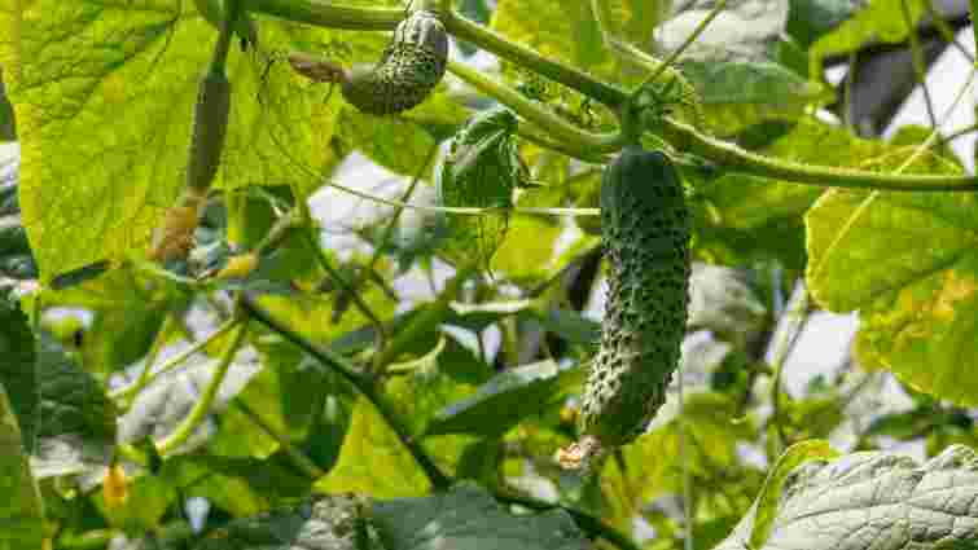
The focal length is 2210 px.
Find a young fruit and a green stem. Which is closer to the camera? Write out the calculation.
Young fruit: at (636, 302), depth ≈ 71.0 cm
Green stem: at (358, 383), depth ≈ 99.3 cm
Compare the depths: 71.0 < 99.3
Closer to the camera: young fruit
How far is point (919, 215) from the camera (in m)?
0.998
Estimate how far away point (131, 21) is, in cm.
80.5
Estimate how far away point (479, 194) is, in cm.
78.7
